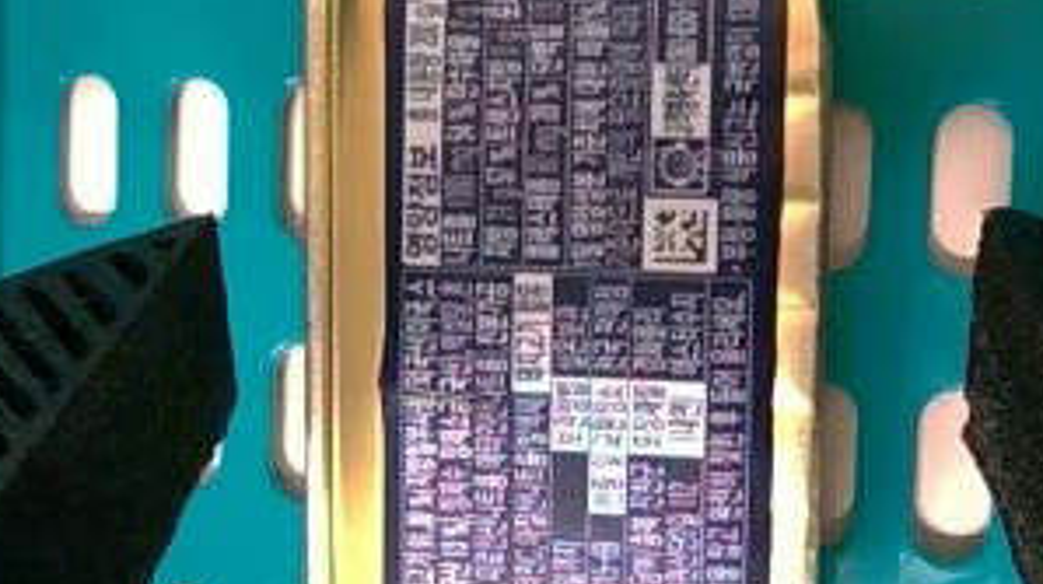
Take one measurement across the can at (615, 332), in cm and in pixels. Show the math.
Actual size ≈ 5.0 cm
Edge pixels: (306, 328), (820, 335)
Size in the image = √((820 − 306)² + (335 − 328)²) = 514 px
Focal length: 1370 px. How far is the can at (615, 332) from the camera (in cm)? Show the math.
Depth = focal length × actual size ÷ size in the image = 1370 × 5.0 ÷ 514 = 13.3 cm
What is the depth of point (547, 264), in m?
0.13
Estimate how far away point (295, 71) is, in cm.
19.1
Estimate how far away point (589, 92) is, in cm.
13.0
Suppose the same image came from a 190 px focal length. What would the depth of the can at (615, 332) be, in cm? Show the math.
Depth = focal length × actual size ÷ size in the image = 190 × 5.0 ÷ 514 = 1.8 cm
